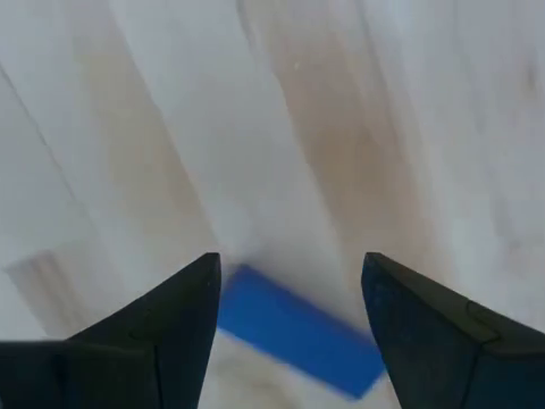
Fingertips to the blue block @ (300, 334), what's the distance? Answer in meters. Approximately 0.062 m.
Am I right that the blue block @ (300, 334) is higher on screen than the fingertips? No.
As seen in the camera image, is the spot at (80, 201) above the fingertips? Yes.
